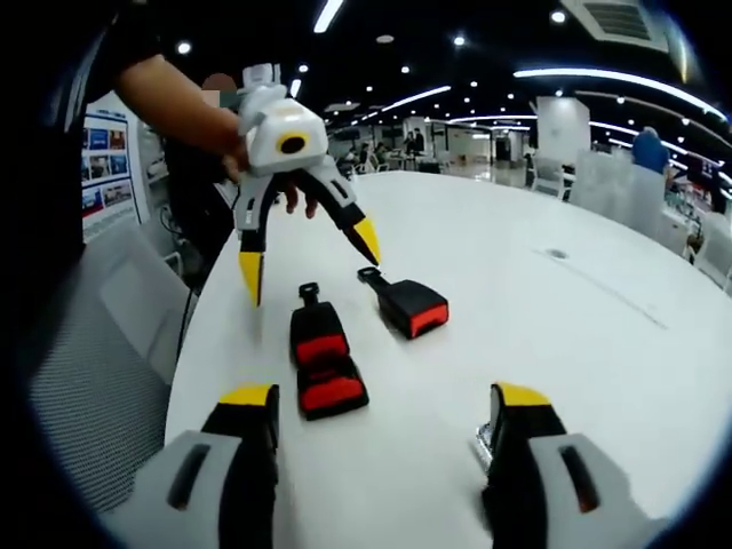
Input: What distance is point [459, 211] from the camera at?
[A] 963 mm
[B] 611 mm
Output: [B]
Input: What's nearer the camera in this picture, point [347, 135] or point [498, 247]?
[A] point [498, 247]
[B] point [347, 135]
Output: [A]
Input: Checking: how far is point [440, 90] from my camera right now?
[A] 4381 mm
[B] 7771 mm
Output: [A]
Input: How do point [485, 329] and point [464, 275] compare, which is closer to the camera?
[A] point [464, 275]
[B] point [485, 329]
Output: [B]
